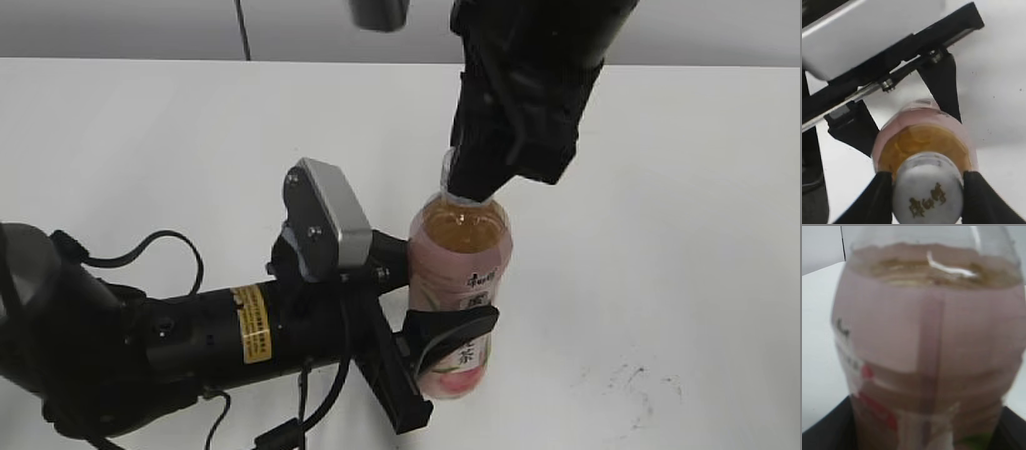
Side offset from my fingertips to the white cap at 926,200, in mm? left: 1mm
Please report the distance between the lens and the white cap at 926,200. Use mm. roughly 113mm
